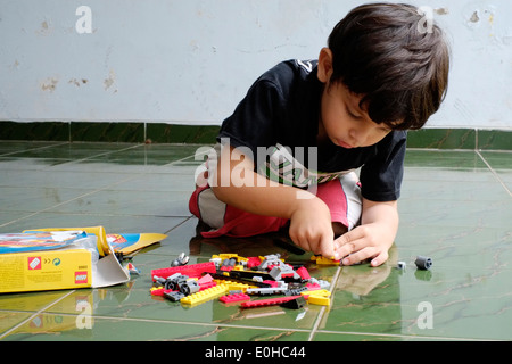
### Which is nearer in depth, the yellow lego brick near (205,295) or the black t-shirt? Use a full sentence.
Between the black t-shirt and the yellow lego brick near (205,295), the nearer to the camera turns out to be the yellow lego brick.

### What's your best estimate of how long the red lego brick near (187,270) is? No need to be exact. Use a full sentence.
The span of the red lego brick near (187,270) along its longest direction is 0.1 m.

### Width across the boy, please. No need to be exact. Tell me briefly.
The real width of the boy is roughly 0.3 m.

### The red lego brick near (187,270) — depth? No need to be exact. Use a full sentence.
The red lego brick near (187,270) is at a depth of 1.4 m.

